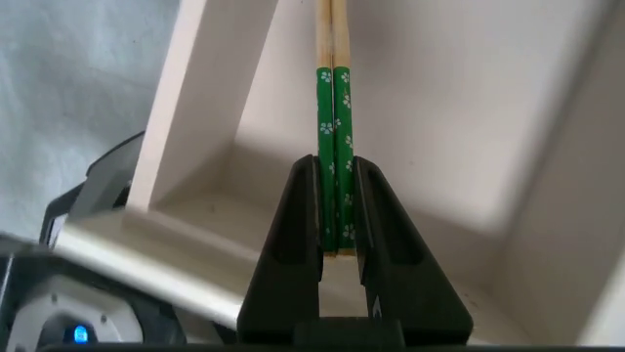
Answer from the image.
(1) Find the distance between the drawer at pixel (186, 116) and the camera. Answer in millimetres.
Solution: around 253 millimetres
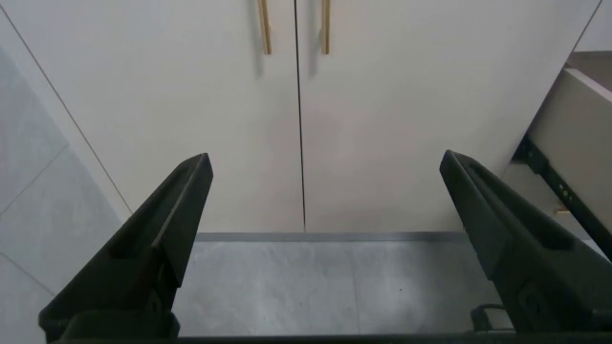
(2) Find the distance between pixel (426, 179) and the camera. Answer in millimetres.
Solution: around 664 millimetres
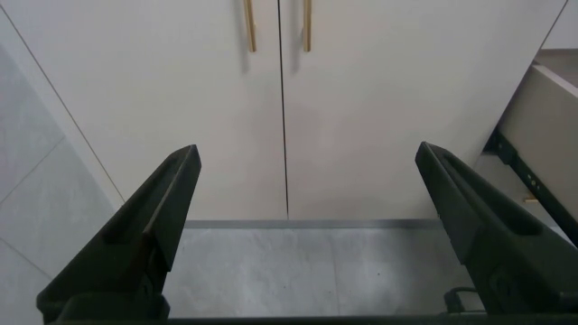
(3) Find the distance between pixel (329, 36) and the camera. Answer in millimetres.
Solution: around 459 millimetres
